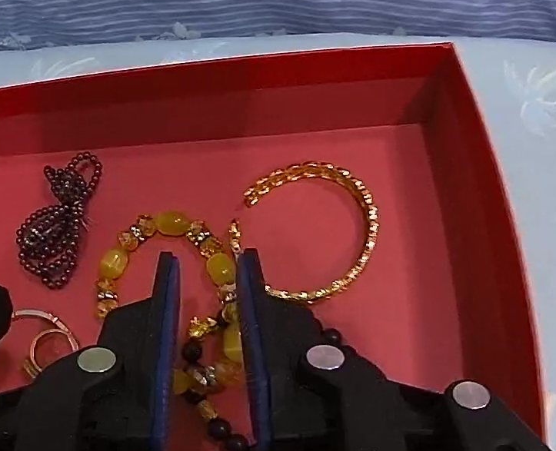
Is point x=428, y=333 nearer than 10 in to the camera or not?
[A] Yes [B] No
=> A
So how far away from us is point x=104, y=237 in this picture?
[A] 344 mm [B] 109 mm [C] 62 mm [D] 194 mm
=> D
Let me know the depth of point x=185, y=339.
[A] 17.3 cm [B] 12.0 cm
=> A
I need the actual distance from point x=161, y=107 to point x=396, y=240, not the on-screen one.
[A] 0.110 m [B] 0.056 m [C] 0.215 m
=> A
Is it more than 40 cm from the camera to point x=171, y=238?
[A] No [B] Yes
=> A
